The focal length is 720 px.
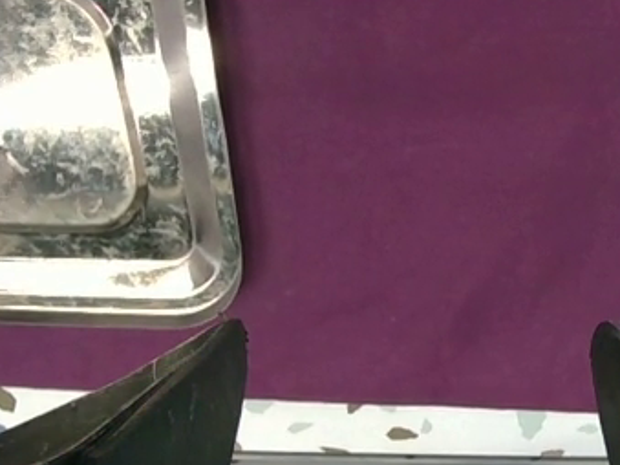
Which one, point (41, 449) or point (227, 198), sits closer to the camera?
point (41, 449)

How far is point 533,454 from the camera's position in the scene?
0.301m

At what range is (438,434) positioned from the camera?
1.007 ft

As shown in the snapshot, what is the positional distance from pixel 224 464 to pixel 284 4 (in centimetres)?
15.1

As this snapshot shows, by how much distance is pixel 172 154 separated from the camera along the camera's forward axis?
26.7cm

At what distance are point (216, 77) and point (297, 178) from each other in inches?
1.72

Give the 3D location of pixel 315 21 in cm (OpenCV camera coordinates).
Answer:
(0.2, -6.7, 23.3)

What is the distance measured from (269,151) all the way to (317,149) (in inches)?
0.67

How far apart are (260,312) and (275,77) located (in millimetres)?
96

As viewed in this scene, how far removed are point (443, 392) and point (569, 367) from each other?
0.053 meters

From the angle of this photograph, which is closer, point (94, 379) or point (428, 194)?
point (428, 194)

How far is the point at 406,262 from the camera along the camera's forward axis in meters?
0.267

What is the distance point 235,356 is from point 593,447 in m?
0.212

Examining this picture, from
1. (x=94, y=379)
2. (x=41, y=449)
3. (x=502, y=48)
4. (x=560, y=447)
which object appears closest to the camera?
(x=41, y=449)

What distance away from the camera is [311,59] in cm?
24.0

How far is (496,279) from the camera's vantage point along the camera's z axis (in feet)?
0.858

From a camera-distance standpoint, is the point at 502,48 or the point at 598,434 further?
the point at 598,434

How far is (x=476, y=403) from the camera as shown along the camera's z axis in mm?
292

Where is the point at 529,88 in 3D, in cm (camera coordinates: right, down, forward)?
(7.1, -4.7, 22.6)

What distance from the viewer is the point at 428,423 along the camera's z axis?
0.305 meters

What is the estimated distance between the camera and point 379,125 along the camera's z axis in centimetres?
24.5

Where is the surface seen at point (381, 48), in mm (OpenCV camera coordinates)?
(23, -59, 232)

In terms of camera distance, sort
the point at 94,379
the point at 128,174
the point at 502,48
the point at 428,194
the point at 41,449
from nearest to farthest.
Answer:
1. the point at 41,449
2. the point at 502,48
3. the point at 428,194
4. the point at 128,174
5. the point at 94,379
